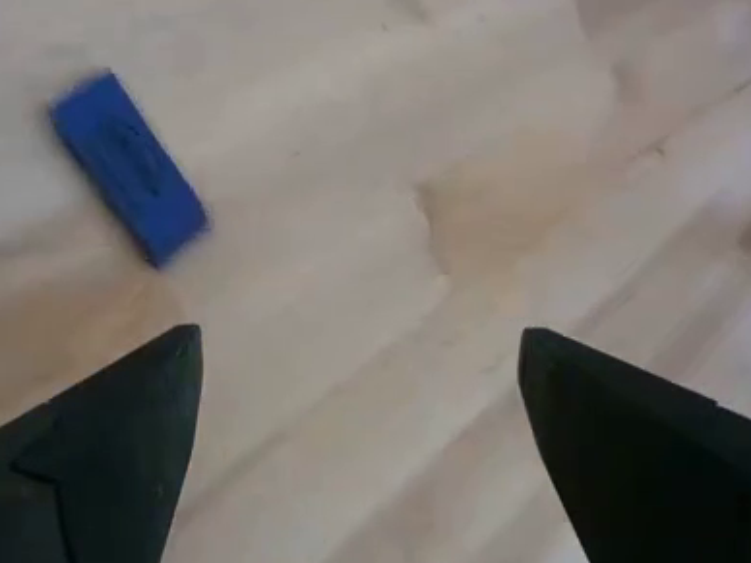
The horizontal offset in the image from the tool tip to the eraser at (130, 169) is 5.5cm left.
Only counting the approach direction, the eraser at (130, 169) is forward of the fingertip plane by 5.9cm.
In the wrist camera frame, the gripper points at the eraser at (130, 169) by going up.
